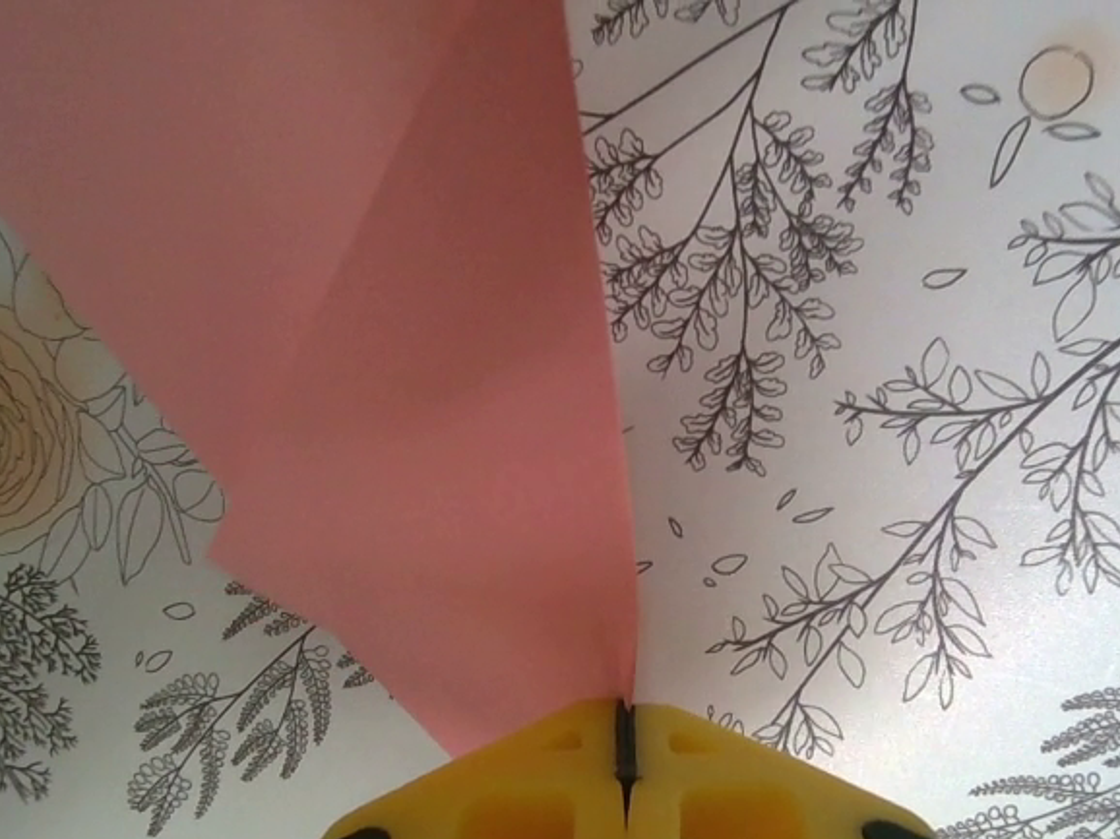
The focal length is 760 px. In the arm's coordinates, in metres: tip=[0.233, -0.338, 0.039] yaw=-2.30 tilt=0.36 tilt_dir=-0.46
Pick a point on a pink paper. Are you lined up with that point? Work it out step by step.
Pink paper: pixel (386, 372)
Spot straight below the gripper: (639, 673)
Error right in the picture: about -0.036 m
Error up in the picture: about 0.047 m
Picture right, in the arm's axes = (cos(yaw), sin(yaw)) = (cos(-2.30), sin(-2.30)) = (-0.666, -0.746)
Picture up, in the arm's axes = (-sin(yaw), cos(yaw)) = (0.746, -0.666)
Move = error right * picture right + error up * picture up = -0.036 * (-0.666, -0.746) + 0.047 * (0.746, -0.666) = (0.059, -0.004) m
New position = tip + move = (0.233, -0.338) + (0.059, -0.004) = (0.292, -0.342) m
Length of the move = sqrt(0.059^2 + (-0.004)^2) = 0.059 m
Lined up (within 0.02 m)? 0.059 >= 0.02, so no
